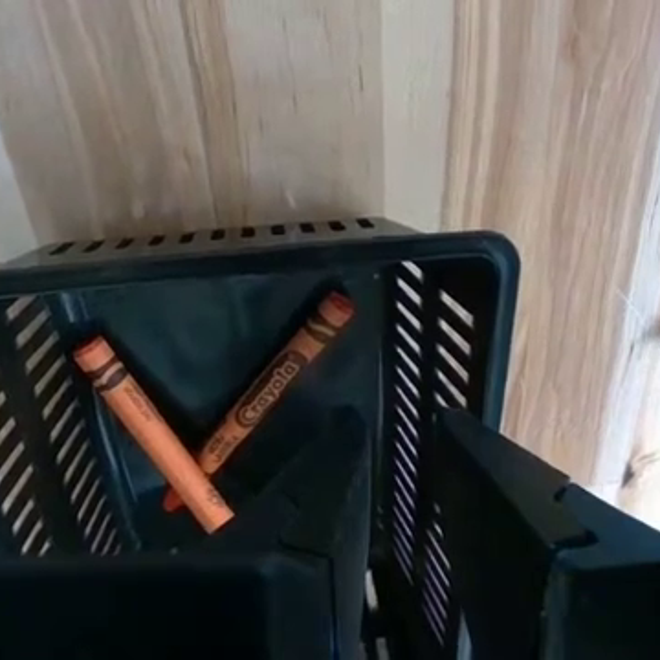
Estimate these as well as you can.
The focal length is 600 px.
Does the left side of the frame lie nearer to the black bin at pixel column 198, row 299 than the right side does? yes
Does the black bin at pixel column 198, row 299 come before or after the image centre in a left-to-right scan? before
